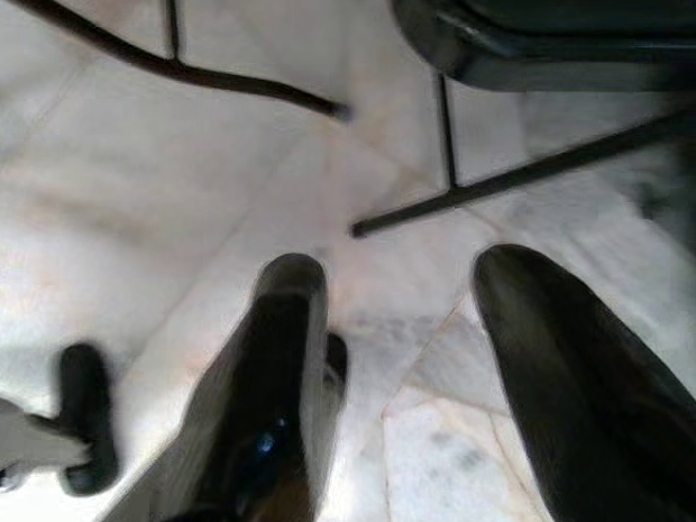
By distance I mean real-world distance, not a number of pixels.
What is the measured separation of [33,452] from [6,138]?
1.453 feet

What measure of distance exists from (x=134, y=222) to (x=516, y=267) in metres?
0.65

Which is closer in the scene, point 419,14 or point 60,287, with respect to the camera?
point 419,14

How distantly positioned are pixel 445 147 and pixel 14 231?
596 millimetres

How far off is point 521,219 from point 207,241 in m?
0.45

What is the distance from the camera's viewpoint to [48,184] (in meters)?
0.64

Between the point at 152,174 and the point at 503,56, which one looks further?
the point at 152,174

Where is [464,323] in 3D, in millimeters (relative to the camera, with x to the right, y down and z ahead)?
(165, 89, 648)

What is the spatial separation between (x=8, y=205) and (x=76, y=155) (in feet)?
0.39

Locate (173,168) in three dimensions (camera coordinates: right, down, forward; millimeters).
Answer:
(-249, -131, 647)

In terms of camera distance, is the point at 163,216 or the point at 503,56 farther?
the point at 163,216

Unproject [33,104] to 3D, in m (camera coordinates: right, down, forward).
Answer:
(-0.454, -0.225, 0.651)

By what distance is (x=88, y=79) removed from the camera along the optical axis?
0.66 metres

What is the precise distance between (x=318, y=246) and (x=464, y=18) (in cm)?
43.4

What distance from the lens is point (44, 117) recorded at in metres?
0.65

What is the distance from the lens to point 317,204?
0.65 meters

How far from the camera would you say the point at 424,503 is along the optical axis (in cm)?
62.7

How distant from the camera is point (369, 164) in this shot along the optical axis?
65.8cm

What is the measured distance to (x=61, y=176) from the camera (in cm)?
64.2

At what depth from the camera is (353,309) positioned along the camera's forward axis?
644 mm

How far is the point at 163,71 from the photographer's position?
502 millimetres
